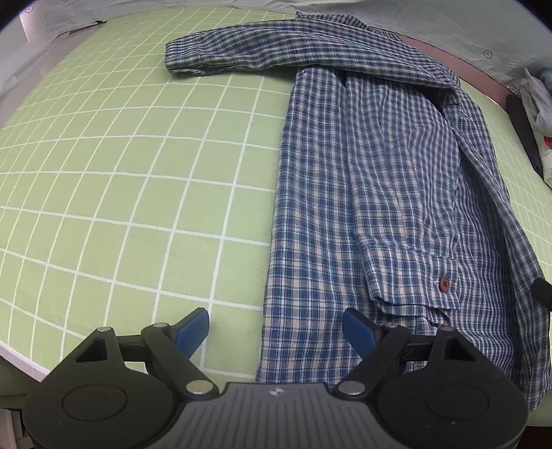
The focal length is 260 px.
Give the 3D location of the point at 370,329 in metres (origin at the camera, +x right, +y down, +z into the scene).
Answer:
(0.042, 0.036, 0.104)

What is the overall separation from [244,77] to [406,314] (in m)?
0.304

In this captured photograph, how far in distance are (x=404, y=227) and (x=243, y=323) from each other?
0.477 ft

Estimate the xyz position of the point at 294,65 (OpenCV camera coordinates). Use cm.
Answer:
(2.4, -21.6, 25.0)

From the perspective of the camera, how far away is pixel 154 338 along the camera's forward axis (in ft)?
0.268

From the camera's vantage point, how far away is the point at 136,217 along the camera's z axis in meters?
0.180

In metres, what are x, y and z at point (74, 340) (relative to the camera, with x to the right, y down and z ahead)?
(-0.147, 0.069, 0.137)

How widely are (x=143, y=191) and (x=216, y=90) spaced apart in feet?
0.493

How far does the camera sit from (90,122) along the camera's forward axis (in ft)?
0.700

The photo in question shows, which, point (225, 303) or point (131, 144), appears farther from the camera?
point (131, 144)

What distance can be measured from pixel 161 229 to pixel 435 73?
464mm

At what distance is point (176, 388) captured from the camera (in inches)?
2.28

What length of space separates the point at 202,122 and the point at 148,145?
0.191 ft

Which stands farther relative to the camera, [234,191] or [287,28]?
[287,28]

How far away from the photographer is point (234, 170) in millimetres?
208

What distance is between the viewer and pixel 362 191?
0.202 metres

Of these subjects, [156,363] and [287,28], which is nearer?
[156,363]

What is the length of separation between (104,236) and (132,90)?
20.2 centimetres

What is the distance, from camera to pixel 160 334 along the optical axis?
8.6cm

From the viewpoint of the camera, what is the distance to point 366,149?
0.751 ft

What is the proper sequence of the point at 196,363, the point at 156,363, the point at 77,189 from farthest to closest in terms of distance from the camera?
the point at 77,189 > the point at 196,363 > the point at 156,363

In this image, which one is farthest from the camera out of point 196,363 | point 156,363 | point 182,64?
point 182,64

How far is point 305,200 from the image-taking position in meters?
0.199
